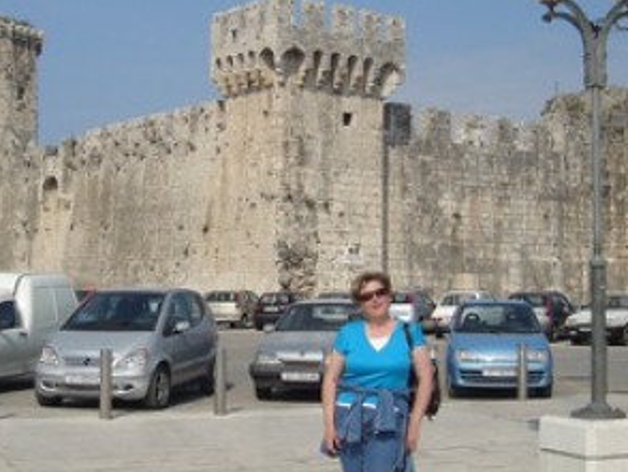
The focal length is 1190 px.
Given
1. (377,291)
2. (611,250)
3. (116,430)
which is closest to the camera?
(377,291)

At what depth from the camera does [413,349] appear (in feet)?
19.6

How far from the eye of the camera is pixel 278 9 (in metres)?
30.0

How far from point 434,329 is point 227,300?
19.1ft

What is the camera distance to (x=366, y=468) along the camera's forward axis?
232 inches

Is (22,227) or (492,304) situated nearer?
(492,304)

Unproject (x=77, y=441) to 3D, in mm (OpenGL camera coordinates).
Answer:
(-2189, -1901, -11052)

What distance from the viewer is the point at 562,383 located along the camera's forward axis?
17.5 m

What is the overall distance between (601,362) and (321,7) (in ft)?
77.4

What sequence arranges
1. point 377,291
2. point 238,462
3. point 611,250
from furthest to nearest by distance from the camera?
point 611,250, point 238,462, point 377,291

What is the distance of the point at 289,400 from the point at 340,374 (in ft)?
30.4

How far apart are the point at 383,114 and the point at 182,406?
2019 centimetres

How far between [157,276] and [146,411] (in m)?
22.6

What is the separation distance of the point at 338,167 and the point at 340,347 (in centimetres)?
2572

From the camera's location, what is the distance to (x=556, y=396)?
15827 mm

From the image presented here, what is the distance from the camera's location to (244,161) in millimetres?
31670

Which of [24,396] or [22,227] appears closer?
[24,396]

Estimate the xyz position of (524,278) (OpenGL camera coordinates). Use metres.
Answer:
(6.63, -1.34, -38.11)

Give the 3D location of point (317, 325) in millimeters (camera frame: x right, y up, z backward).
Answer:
(39, -1176, -15747)

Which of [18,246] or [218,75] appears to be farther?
[18,246]

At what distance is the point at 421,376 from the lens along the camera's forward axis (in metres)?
5.96

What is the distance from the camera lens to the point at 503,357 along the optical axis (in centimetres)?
1528

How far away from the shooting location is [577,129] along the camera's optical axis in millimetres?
40252
